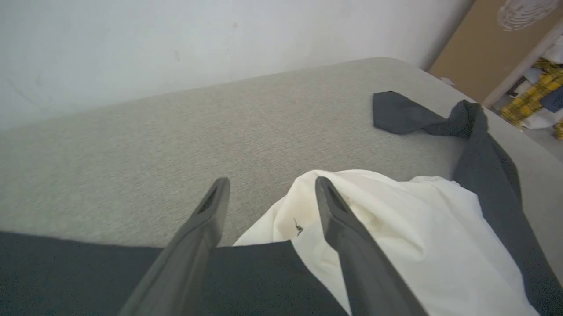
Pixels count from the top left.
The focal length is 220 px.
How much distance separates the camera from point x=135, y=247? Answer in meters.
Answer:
Estimated at 0.174 meters.
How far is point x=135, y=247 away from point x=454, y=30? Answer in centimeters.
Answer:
I get 117.8 centimeters.
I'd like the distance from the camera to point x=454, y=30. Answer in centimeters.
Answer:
The depth is 81.3 centimeters.
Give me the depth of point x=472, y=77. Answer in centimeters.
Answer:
That's 80.1 centimeters.
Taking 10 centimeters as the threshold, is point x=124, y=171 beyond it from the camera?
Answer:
yes
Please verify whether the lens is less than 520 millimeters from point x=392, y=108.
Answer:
yes
